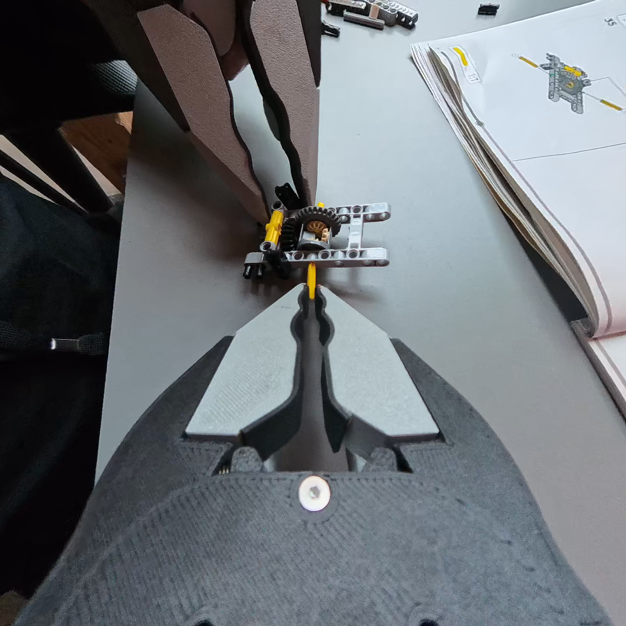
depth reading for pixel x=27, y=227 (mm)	181
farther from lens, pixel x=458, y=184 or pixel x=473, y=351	pixel x=458, y=184
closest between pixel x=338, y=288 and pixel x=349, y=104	pixel x=338, y=288
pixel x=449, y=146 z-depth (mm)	195
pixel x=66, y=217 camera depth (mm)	224
